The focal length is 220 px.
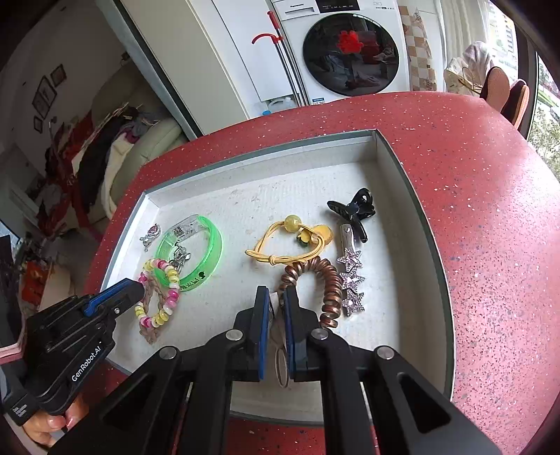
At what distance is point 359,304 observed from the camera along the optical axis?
0.12 metres

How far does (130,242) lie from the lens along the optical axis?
0.724 feet

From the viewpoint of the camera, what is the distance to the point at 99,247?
0.30 metres

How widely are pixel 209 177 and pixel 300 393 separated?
8.61 inches

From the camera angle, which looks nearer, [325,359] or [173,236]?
[325,359]

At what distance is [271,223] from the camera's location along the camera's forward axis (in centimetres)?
18.3

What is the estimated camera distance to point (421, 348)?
9.3cm

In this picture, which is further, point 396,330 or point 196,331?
point 196,331

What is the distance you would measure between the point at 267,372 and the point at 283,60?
1008 millimetres

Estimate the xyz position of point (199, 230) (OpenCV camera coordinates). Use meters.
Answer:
(-0.074, -0.009, 0.206)

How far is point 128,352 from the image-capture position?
6.22 inches

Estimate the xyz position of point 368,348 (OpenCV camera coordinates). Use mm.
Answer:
(56, 65, 108)

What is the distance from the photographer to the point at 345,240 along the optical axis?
143 mm

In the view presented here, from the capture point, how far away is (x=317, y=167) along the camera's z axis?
7.96 inches

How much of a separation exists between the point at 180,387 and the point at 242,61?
1268 millimetres

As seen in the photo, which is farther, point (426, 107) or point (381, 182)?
point (426, 107)

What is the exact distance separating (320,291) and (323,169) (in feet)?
0.40
